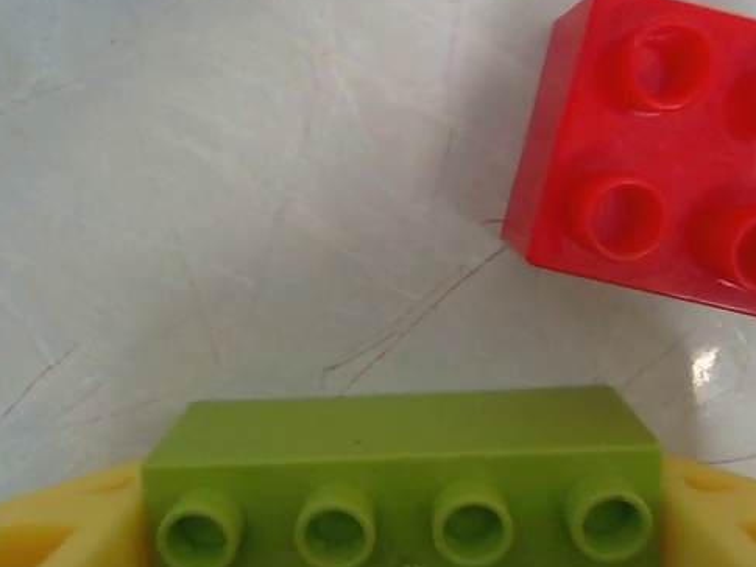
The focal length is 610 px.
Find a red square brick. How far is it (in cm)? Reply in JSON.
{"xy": [686, 169], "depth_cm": 6.7}
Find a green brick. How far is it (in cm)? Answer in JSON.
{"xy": [402, 494], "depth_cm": 7.3}
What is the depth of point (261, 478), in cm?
7.3
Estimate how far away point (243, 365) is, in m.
0.090
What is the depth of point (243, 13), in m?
0.082
